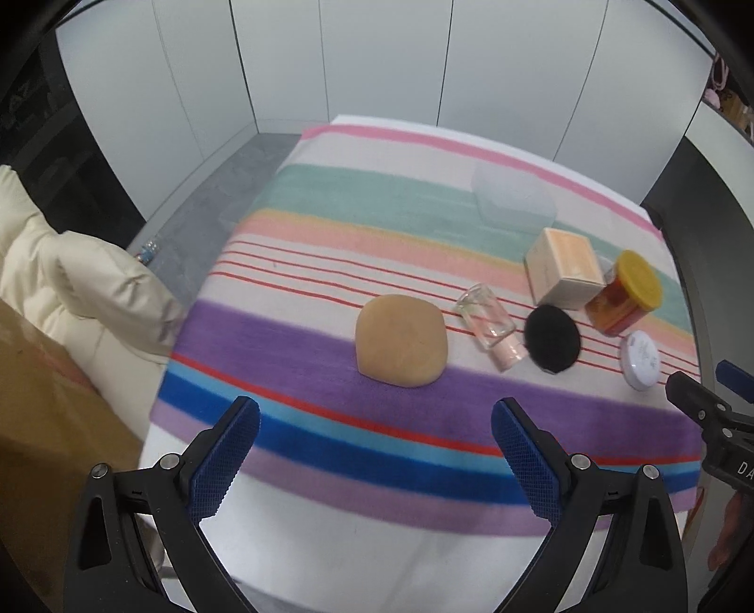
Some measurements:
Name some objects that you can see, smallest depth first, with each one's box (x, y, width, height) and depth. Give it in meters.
small cardboard box: [524, 228, 81, 82]; 0.180 m
beige rounded pad: [355, 295, 93, 93]; 0.185 m
clear glass bottle: [455, 284, 73, 86]; 0.192 m
black round disc: [524, 305, 58, 69]; 0.192 m
translucent plastic container: [472, 162, 85, 78]; 0.239 m

